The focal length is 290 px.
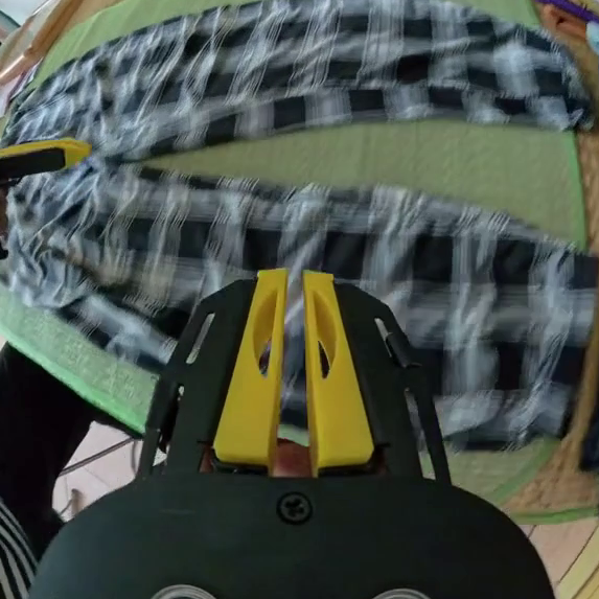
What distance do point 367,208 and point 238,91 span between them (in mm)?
211

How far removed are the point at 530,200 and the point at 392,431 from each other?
10.37 inches

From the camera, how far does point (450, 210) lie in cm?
22.4

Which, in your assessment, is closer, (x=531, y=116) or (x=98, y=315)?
(x=531, y=116)

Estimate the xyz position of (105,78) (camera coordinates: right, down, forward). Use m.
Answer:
(-0.340, -0.377, 0.354)

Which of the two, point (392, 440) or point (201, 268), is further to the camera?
point (201, 268)

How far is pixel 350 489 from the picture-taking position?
0.049m

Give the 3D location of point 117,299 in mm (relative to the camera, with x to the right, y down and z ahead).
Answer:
(-202, 2, 292)

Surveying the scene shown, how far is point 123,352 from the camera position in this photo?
0.283 m

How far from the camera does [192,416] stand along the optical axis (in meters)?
0.066

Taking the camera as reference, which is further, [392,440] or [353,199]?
[353,199]

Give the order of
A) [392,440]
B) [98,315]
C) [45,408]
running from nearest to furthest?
[392,440], [98,315], [45,408]

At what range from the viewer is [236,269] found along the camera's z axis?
0.267 metres

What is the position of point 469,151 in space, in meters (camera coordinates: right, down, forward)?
(0.157, -0.134, 0.223)

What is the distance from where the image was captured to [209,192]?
28.4cm

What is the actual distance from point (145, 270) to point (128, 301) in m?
0.040

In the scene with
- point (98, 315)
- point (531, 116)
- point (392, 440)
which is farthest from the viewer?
point (98, 315)

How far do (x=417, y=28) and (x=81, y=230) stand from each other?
49.5 centimetres

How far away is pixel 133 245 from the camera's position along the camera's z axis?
304 millimetres

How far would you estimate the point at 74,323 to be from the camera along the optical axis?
0.993 ft

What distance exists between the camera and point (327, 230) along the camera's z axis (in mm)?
247

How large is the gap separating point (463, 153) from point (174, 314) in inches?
12.44

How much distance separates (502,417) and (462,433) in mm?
37
